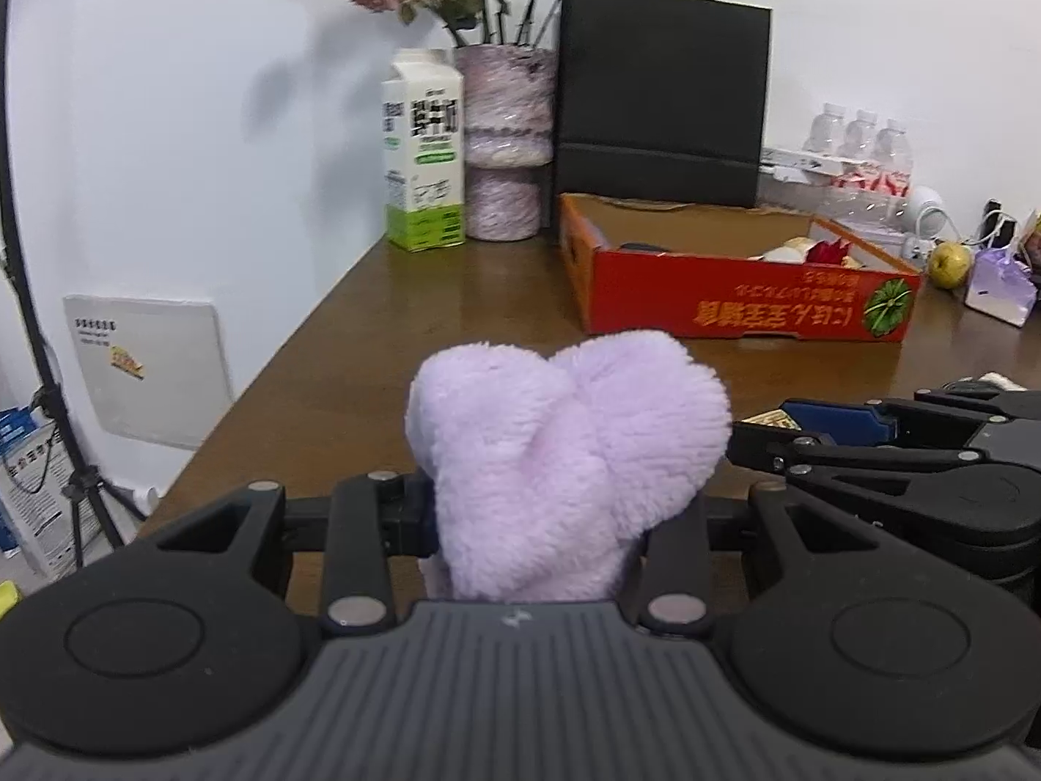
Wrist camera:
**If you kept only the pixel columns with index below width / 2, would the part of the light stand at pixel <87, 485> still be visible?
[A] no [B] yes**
B

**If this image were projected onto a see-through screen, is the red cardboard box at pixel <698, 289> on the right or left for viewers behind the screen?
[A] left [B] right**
A

